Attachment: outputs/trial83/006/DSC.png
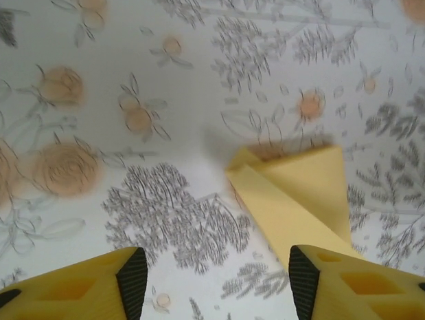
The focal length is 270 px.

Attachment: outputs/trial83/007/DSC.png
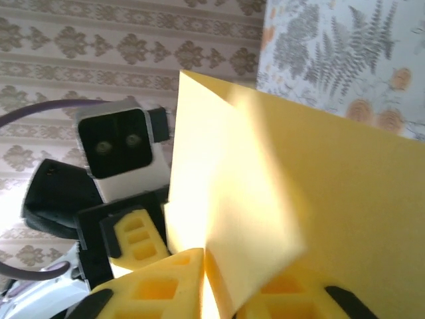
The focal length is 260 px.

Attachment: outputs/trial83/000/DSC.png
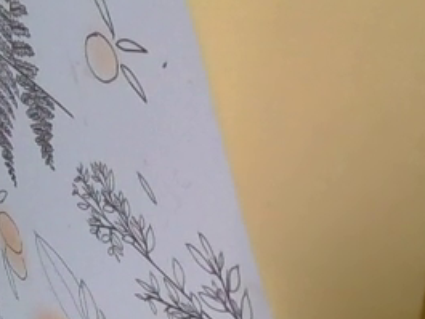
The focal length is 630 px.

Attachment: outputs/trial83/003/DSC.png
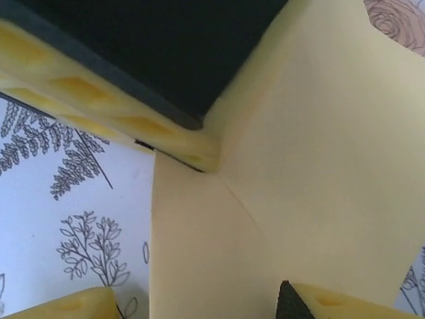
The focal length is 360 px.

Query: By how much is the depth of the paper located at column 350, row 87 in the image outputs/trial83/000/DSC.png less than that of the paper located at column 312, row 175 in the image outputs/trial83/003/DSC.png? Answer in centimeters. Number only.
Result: 4.9
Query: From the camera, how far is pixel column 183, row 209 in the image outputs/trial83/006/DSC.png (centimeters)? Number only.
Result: 15.1
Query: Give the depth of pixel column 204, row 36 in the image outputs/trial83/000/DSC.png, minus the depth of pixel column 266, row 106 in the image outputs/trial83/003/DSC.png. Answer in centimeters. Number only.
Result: -4.0
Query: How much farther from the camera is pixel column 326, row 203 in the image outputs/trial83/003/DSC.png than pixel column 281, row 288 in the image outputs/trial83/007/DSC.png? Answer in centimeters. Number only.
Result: 4.4
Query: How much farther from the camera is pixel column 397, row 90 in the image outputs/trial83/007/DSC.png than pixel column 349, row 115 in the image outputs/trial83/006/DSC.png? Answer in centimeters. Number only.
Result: 4.6
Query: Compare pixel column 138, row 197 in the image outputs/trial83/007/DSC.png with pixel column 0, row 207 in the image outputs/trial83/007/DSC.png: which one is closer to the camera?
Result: pixel column 138, row 197 in the image outputs/trial83/007/DSC.png
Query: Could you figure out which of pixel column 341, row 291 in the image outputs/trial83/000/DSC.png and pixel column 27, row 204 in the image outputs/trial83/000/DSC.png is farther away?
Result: pixel column 27, row 204 in the image outputs/trial83/000/DSC.png
